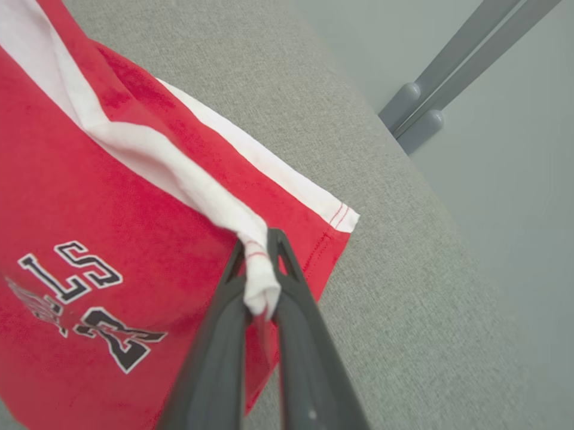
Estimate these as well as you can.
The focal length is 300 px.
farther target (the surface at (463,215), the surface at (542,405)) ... surface at (463,215)
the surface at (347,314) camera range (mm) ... 200
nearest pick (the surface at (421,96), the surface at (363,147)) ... surface at (363,147)
